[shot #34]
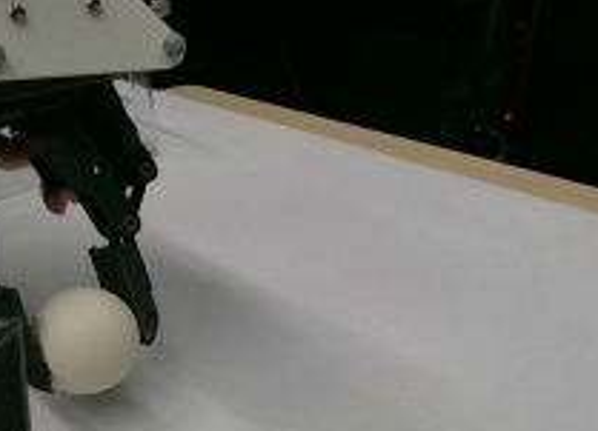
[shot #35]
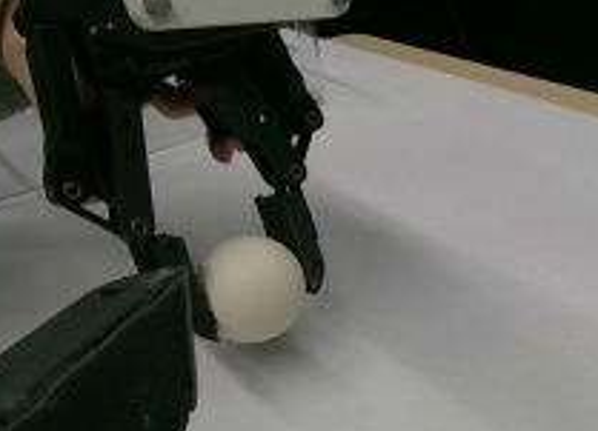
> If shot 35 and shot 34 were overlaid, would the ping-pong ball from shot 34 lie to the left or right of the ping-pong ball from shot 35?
left
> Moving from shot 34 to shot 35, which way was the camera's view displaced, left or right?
left
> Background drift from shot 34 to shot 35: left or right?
right
